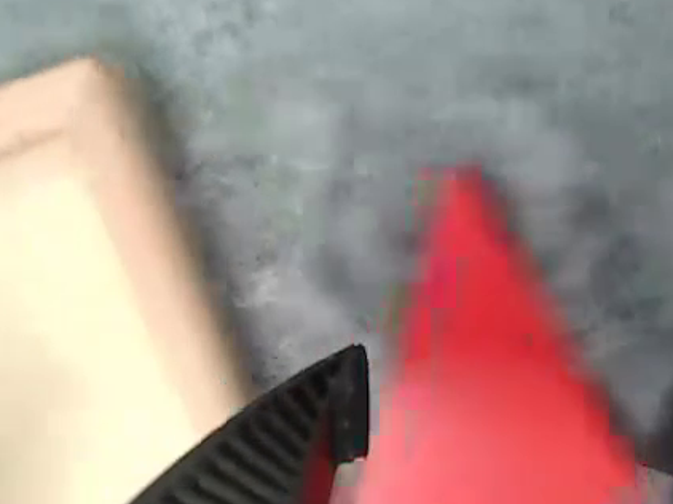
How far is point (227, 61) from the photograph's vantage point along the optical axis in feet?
0.43

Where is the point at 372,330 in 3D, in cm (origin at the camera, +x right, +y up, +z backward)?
(0.7, -1.5, -13.6)

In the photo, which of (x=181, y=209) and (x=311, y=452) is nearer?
(x=311, y=452)

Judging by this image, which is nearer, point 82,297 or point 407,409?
point 407,409

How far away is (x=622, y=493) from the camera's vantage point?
0.401 ft

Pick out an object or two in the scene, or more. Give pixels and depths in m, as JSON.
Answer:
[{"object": "red triangle", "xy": [485, 433], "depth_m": 0.126}, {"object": "tray", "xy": [7, 275], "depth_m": 0.152}]

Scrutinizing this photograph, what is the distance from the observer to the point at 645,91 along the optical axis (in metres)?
0.12

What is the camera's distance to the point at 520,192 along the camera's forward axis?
4.85 inches

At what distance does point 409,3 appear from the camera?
0.399ft

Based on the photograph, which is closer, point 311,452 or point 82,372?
point 311,452

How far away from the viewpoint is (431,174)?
0.13 m

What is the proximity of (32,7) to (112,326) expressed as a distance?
0.200ft

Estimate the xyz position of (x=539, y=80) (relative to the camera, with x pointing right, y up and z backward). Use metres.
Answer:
(0.034, 0.029, -0.119)

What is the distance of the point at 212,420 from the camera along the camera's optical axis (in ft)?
0.45

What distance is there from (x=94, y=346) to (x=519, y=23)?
0.336 ft

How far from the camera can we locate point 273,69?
0.13 meters

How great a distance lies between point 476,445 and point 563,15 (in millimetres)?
76

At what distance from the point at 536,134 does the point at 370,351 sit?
0.167 feet
